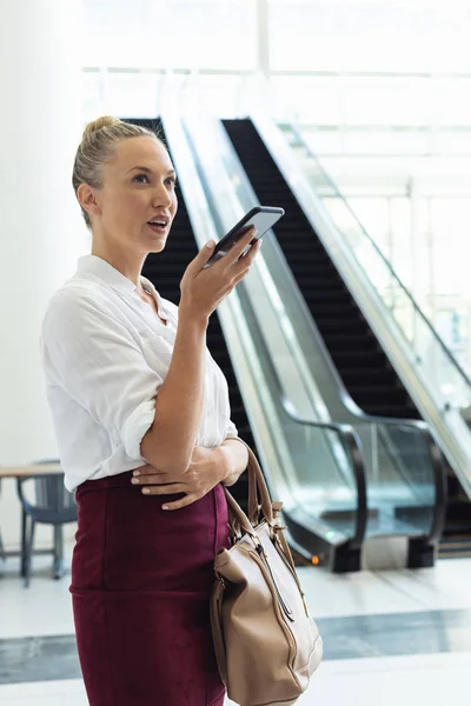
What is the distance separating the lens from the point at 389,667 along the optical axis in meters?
4.26

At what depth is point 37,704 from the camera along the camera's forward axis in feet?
12.7

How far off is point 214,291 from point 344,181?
54.9 ft

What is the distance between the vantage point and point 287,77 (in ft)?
64.2

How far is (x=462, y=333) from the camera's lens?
18.5 meters

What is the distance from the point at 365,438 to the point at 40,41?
4796 mm

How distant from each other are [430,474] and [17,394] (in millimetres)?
3687

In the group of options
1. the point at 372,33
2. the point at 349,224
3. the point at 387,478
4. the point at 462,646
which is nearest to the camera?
the point at 462,646

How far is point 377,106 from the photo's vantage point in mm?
19375

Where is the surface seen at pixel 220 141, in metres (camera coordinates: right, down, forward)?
(-0.23, -3.29, 14.82)

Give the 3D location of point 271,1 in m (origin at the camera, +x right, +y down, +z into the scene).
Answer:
(0.74, -7.21, 19.55)

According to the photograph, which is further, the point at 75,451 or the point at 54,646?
the point at 54,646

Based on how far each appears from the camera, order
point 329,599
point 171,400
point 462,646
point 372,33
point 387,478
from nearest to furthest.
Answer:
point 171,400 → point 462,646 → point 329,599 → point 387,478 → point 372,33

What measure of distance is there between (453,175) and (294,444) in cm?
1140

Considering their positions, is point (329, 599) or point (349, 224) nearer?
point (329, 599)

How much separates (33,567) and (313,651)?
21.0ft

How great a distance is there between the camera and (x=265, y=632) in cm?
166

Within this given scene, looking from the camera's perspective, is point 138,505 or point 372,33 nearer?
point 138,505

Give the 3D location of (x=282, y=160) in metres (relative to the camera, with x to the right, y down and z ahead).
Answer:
(0.70, -2.89, 14.32)

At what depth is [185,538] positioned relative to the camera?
166cm

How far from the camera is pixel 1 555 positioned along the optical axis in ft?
25.5

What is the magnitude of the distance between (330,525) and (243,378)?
2.43 metres

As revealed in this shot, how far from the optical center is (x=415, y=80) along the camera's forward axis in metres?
19.3
